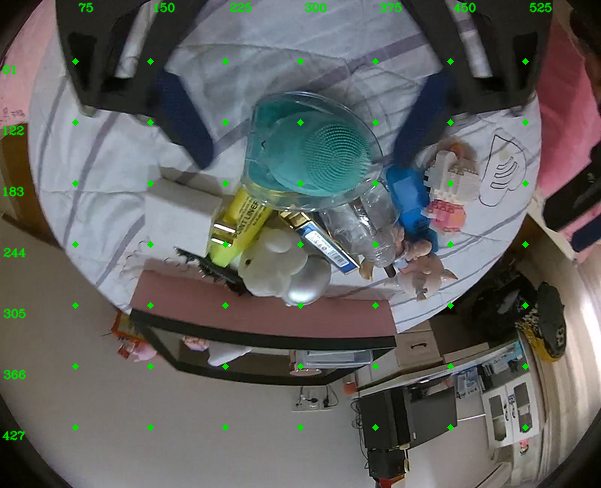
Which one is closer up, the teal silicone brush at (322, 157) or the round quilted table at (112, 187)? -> teal silicone brush
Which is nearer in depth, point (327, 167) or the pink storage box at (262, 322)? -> point (327, 167)
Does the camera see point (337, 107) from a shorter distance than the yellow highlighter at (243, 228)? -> Yes
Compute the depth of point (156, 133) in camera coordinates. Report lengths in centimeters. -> 10.8
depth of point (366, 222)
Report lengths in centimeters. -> 14.1
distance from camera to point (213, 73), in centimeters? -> 8.9
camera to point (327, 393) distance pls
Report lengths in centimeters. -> 116.1
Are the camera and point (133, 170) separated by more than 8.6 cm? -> Yes
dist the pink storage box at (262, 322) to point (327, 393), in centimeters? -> 133.8
